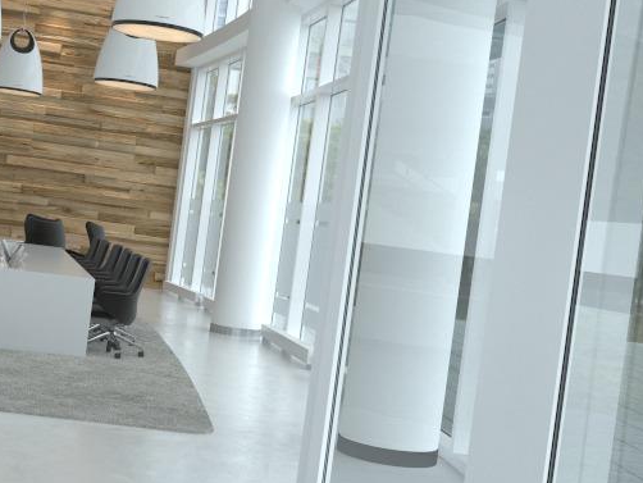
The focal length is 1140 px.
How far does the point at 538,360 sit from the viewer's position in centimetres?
232

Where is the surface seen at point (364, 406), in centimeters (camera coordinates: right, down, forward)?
(19, 75, 521)

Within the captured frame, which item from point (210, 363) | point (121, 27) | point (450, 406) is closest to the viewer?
point (450, 406)

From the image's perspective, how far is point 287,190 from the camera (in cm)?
1545

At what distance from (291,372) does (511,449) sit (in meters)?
9.23

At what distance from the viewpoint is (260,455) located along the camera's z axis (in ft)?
23.1

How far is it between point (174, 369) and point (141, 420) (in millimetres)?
2802

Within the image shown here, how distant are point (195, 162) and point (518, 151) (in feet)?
63.3

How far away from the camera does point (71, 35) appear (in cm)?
2105

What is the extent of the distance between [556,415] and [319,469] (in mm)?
3108

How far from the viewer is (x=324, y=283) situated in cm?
543

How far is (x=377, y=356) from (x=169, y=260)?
16.6 metres

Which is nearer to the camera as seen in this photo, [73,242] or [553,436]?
[553,436]

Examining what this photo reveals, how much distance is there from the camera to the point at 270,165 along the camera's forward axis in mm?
14523

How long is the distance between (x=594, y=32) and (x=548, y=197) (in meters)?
0.34

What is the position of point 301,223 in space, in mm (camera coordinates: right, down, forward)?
(-248, -218, 13887)

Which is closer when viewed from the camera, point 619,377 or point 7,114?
point 619,377

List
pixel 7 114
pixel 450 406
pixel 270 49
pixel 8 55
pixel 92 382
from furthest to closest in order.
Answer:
pixel 7 114, pixel 8 55, pixel 270 49, pixel 92 382, pixel 450 406

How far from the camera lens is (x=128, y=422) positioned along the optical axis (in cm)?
743

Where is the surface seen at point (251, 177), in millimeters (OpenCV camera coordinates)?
(-894, -816, 14457)

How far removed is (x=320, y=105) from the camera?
13894 millimetres

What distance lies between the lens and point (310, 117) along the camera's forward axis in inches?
582

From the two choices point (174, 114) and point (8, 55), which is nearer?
point (8, 55)
